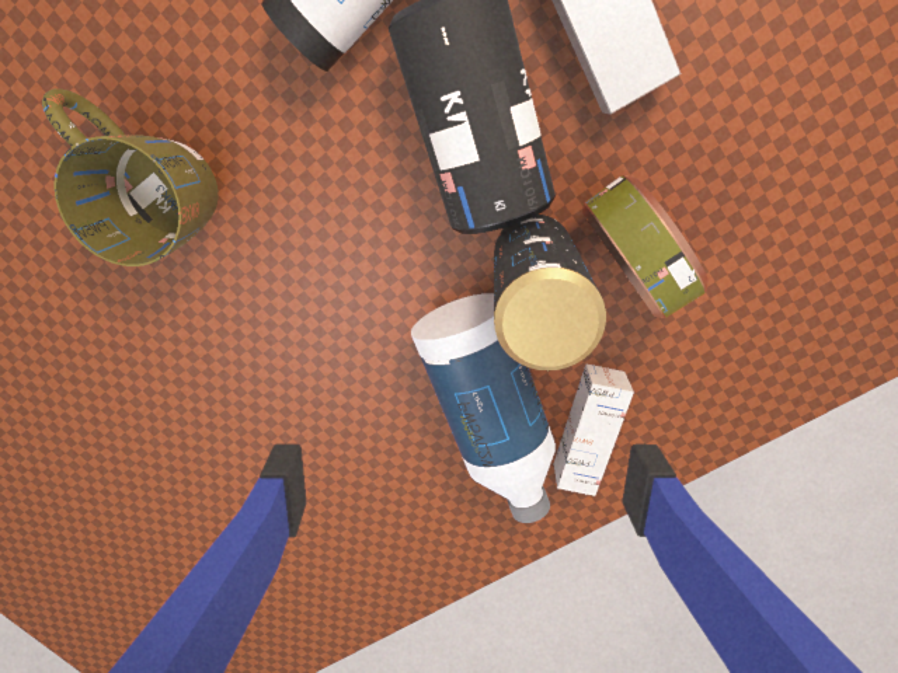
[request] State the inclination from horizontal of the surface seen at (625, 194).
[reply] 66°
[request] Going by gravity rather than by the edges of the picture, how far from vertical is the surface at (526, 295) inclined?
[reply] 88°
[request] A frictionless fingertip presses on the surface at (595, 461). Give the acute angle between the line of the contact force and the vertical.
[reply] 0°
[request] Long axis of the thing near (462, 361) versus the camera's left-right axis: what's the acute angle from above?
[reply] 70°
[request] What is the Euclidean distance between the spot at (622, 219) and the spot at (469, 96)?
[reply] 0.104 m
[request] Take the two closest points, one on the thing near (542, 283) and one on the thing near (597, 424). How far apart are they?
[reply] 0.068 m
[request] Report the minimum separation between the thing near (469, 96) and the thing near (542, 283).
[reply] 0.008 m
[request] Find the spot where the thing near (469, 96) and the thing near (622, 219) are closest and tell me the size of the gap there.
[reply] 0.018 m
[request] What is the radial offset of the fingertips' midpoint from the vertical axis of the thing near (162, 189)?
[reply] 0.217 m
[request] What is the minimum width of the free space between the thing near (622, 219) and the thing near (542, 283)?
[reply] 0.014 m
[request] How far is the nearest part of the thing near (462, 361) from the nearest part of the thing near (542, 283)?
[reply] 0.004 m
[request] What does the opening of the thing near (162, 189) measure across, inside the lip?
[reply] 0.073 m
